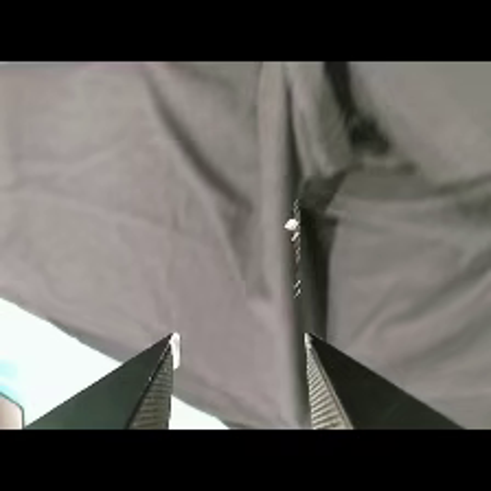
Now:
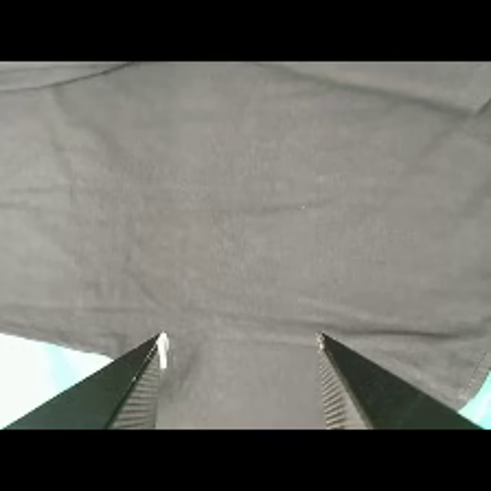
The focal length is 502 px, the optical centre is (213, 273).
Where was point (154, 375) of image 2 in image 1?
on the gripper
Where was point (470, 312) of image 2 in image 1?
out of view
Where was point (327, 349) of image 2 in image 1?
on the gripper
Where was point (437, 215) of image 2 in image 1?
out of view
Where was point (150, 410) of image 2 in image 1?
on the gripper
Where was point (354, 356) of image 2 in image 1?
on the gripper
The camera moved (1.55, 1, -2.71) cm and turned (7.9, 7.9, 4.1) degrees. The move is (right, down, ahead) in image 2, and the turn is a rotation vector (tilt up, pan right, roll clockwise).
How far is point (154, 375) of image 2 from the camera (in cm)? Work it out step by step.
Match in image 1: it moves with the camera, so can't triangulate
Depth by eye ≈ 15.2 cm
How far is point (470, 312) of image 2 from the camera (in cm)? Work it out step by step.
Match in image 1: out of view, so can't triangulate
Depth by eye ≈ 30.0 cm
